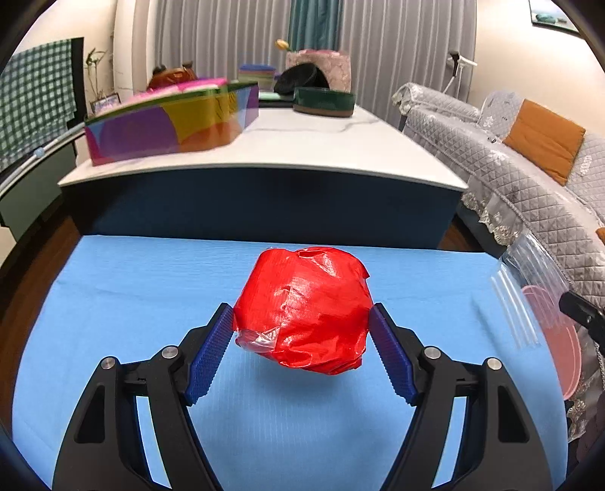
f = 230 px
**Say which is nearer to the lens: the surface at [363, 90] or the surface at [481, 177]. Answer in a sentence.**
The surface at [481, 177] is closest.

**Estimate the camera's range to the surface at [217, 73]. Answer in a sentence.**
I'd say 147.3 cm.

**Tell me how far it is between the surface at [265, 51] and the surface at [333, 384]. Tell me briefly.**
Around 211.3 cm.

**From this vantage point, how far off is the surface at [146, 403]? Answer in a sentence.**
I'd estimate 12.3 cm.

